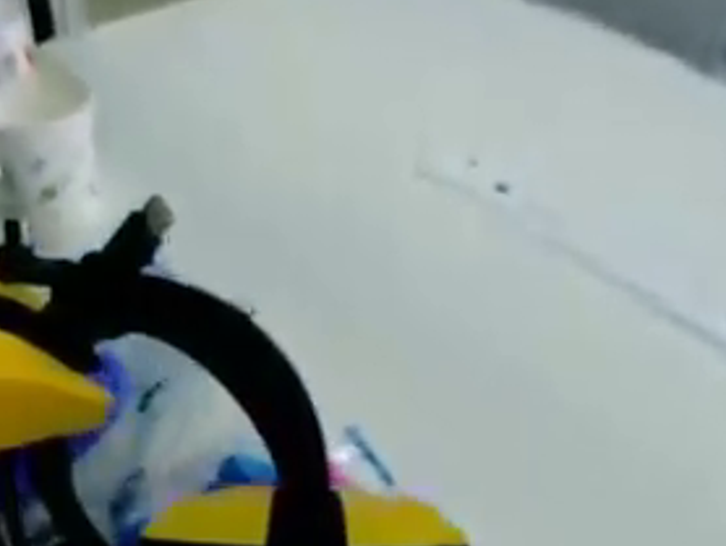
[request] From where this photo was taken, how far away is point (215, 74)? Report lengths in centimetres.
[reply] 47.0 centimetres
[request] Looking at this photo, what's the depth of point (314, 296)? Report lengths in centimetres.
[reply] 28.8 centimetres
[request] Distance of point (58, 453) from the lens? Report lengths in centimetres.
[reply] 14.2 centimetres
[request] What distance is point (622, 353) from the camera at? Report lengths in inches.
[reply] 11.1 inches
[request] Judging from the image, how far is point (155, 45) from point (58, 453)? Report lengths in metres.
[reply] 0.495 metres
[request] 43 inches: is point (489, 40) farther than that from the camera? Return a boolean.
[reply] false
